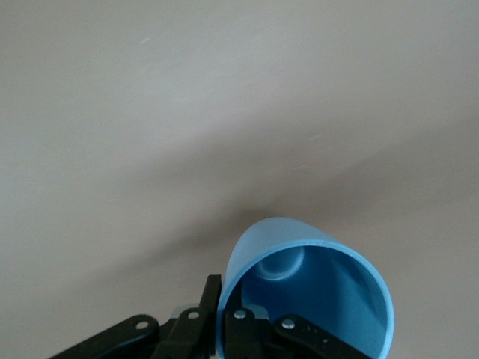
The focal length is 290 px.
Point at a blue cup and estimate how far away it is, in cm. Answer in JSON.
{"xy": [293, 269], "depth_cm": 24.2}
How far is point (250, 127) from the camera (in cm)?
24.9
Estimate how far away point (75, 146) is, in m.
0.247
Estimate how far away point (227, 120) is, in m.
0.247
